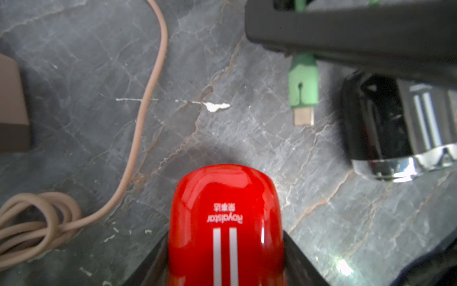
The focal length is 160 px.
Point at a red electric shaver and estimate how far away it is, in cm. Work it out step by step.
Pixel: (225, 217)
Edge pixels: (170, 225), (281, 225)
Apparent size = 281 - 170 = 111 px
Actual size ≈ 5.1 cm
Distance from the camera = focal length · actual size / apparent size = 160 · 5.1 / 111 = 7.4 cm
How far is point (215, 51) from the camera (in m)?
0.102
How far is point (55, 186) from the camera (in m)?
0.089
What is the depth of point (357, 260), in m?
0.118
